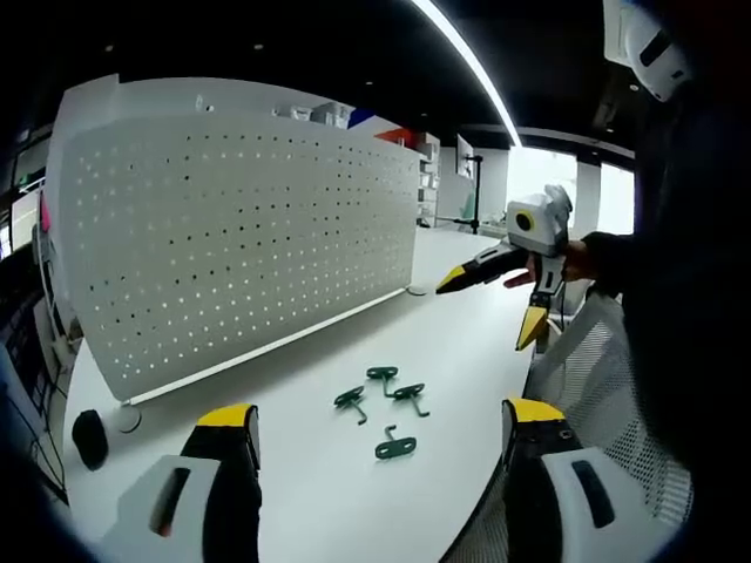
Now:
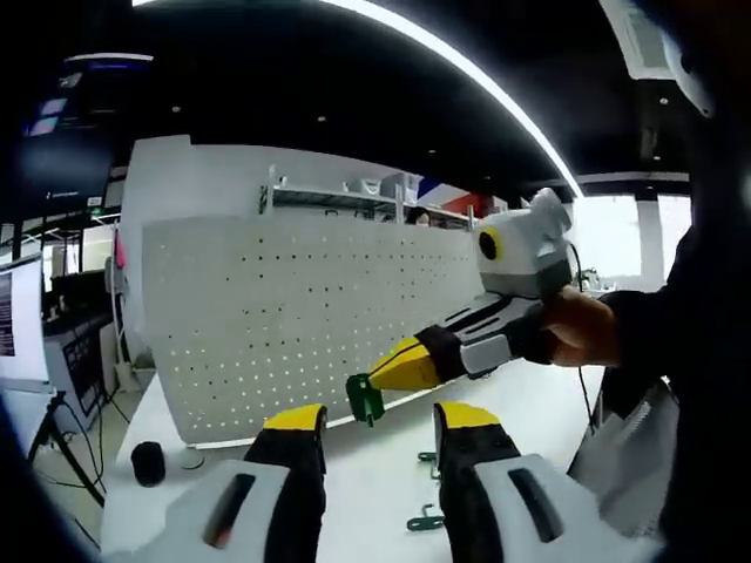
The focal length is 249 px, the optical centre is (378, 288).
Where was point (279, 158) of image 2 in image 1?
[209, 91]
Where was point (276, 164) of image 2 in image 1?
[204, 95]
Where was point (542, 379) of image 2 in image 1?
[483, 304]
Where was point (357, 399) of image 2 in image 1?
moved
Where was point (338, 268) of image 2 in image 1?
[275, 171]
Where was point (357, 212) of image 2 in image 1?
hidden
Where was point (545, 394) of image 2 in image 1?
[488, 318]
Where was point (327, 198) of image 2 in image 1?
hidden
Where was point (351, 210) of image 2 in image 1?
hidden
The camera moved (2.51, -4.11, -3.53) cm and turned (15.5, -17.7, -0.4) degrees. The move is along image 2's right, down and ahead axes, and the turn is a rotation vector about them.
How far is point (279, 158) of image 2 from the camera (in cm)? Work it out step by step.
Match in image 1: (209, 91)
Lens distortion: too large to triangulate
Estimated depth ≈ 259.4 cm
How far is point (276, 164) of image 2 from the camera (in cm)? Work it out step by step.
Match in image 1: (204, 95)
Lens distortion: too large to triangulate
Estimated depth ≈ 257.3 cm
